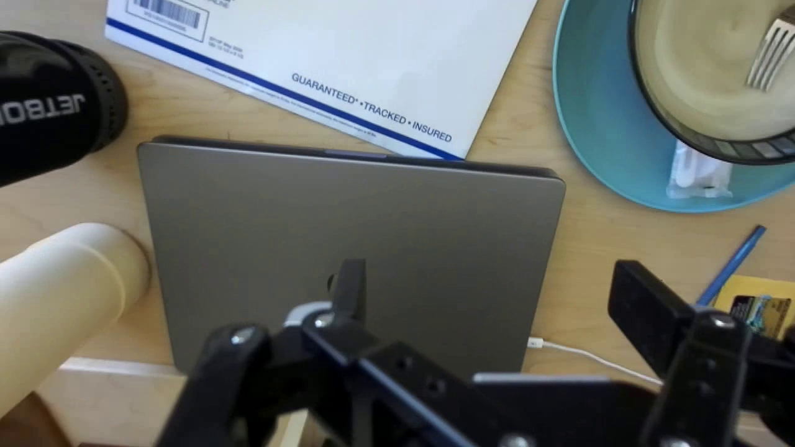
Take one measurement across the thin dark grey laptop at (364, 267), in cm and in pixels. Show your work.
Real span: about 36.2 cm
Endpoints: (155, 252), (541, 281)
Apparent span = sqrt((541 - 155)^2 + (281 - 252)^2) = 387 px
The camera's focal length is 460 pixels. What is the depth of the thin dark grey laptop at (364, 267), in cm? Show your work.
Distance = focal length * real span / apparent span = 460 * 36.2 / 387 = 43.0 cm
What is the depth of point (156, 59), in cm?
38.2
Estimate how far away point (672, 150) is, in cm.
39.0
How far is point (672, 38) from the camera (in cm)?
35.2
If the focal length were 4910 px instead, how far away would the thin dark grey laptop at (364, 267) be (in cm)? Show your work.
Distance = focal length * real span / apparent span = 4910 * 36.2 / 387 = 459.3 cm
